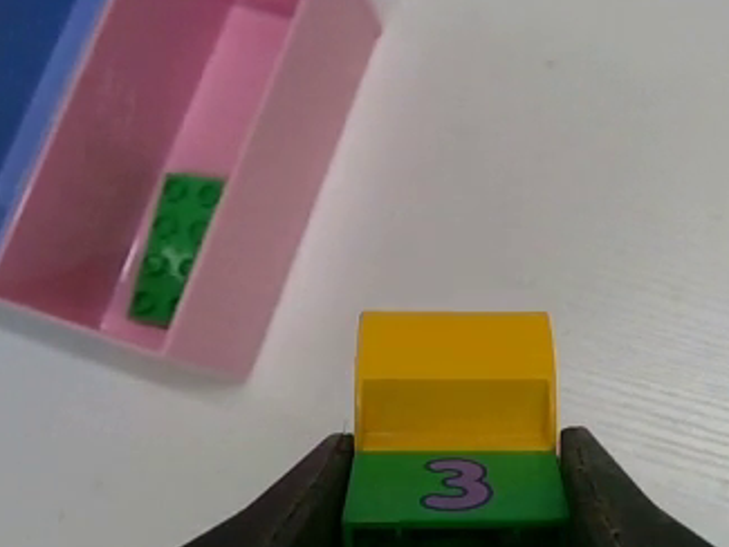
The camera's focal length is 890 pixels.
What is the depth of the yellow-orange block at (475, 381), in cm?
13.9
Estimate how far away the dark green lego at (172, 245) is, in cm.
37.0
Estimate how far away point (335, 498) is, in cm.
11.9
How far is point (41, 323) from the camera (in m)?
0.378
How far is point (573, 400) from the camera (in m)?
0.345
